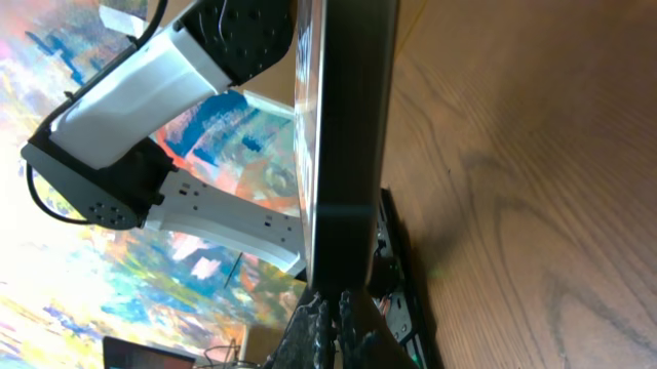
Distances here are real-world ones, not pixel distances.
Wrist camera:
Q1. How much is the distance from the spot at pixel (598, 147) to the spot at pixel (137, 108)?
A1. Roughly 40.0 centimeters in a straight line.

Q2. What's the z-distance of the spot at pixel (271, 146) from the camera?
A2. It's about 103.9 centimeters away.

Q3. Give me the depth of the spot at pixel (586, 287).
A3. Looks like 26.4 centimeters.

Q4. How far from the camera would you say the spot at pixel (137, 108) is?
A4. It's about 27.6 centimeters away.

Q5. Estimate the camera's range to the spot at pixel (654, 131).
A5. The spot at pixel (654, 131) sits about 25.5 centimeters away.

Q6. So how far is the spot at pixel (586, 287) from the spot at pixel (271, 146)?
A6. Best guess: 88.4 centimeters.

